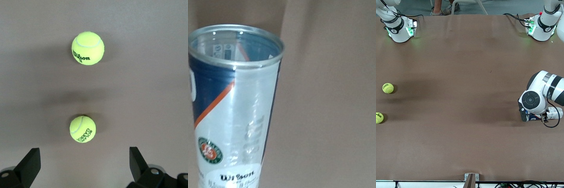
nearer of the surface at (248, 120) and the surface at (282, 30) - The surface at (248, 120).
the surface at (332, 137) distance from viewpoint - 31.1 centimeters.
sensor-to-surface at (343, 62) distance - 25.1 centimeters.
camera-to-surface at (194, 121) distance - 19.4 centimeters.
the surface at (234, 166) to the surface at (343, 62) straight line - 15.1 centimeters.
estimated depth of the surface at (284, 35) - 22.4 centimeters.
